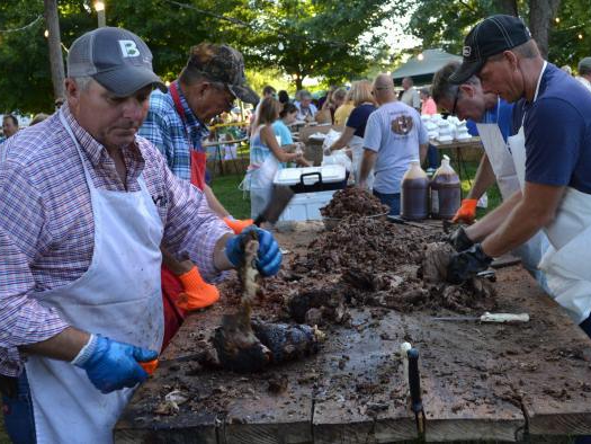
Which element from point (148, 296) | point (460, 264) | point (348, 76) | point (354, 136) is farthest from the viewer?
point (348, 76)

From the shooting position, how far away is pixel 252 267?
2.64 m

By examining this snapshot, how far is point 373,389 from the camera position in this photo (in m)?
2.32

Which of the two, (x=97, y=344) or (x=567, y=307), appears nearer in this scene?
(x=97, y=344)

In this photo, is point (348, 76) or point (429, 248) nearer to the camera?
point (429, 248)

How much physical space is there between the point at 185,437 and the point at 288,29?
20659 millimetres

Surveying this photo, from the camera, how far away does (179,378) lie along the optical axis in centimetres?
253

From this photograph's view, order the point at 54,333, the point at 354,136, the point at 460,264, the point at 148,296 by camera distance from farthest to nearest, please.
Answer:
the point at 354,136 → the point at 460,264 → the point at 148,296 → the point at 54,333

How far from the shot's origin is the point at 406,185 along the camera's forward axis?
5.42 m

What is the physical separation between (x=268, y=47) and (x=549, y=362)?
26466 mm

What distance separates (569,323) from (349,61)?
88.4 feet

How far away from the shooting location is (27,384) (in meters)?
2.41

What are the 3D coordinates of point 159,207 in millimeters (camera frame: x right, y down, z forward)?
(-562, -58, 2757)

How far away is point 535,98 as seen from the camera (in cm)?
282

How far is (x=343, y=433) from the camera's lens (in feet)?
6.89

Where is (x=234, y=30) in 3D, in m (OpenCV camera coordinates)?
(-2.29, -7.19, 25.11)

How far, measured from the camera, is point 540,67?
2.88 meters

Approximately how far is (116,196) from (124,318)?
465mm

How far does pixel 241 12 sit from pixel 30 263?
80.7 feet

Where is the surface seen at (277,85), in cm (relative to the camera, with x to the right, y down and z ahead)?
(-151, -1151, 5594)

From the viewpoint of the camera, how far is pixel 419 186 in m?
5.38

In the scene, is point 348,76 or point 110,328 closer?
point 110,328

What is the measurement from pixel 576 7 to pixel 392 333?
17742mm
